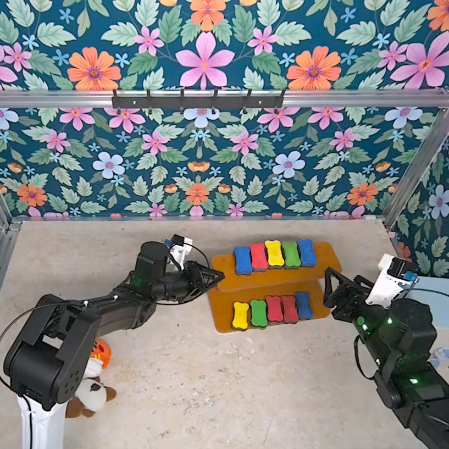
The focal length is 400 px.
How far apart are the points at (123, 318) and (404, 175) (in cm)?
92.0
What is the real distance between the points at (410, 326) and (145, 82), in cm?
74.7
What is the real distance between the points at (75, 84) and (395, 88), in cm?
75.1
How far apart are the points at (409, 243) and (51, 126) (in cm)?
105.0
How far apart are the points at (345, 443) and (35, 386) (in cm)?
64.9
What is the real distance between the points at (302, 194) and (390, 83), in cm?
36.4
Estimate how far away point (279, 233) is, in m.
1.195
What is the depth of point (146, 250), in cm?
78.9
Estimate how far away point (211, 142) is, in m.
1.076
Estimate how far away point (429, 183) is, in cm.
109.1
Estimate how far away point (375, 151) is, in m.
1.096
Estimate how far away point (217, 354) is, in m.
0.955
